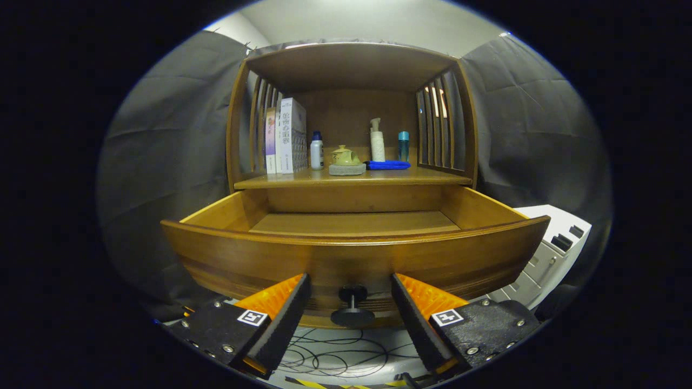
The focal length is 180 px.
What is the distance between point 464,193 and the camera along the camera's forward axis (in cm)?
33.9

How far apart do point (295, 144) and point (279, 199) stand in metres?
0.18

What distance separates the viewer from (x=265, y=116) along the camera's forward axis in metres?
0.43

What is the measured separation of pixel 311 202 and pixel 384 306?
36.2cm

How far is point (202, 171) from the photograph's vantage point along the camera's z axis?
2.142 feet

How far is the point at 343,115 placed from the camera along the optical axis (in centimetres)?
59.5

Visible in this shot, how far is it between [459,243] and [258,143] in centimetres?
51.6

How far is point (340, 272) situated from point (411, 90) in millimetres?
735

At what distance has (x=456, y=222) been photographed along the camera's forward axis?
1.235 feet

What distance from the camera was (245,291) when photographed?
0.523 feet

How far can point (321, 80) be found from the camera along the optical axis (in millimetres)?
457

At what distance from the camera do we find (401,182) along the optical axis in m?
0.33

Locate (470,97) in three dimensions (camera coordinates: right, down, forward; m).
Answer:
(0.274, -0.274, 0.261)

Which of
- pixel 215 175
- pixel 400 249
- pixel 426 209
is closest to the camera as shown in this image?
pixel 400 249

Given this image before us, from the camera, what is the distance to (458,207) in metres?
0.37

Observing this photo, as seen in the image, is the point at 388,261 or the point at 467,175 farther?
the point at 467,175

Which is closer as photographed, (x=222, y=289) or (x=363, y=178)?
(x=222, y=289)

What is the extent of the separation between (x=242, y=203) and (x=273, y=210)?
0.14m

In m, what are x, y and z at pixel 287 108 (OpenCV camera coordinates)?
(-0.170, -0.289, 0.392)

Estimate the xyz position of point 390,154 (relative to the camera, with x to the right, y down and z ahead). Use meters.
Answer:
(0.151, -0.206, 0.644)

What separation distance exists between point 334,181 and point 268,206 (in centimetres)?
25.1

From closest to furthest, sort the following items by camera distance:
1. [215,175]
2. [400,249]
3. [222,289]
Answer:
[400,249], [222,289], [215,175]

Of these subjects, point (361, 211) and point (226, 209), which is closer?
point (226, 209)
